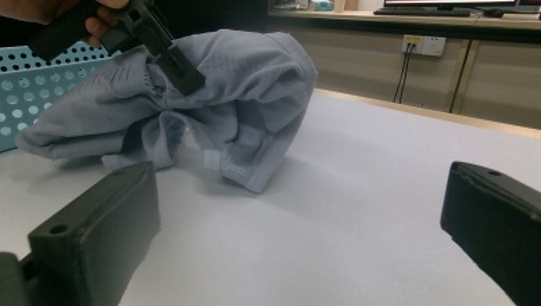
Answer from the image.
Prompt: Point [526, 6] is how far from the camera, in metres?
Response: 1.300 m

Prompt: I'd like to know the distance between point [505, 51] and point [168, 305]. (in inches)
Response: 57.5 in

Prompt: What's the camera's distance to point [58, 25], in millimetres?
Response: 259 mm

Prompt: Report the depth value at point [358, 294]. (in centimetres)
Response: 17.6 cm

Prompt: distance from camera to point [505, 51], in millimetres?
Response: 1152 mm

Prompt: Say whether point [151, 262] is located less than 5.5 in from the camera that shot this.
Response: no

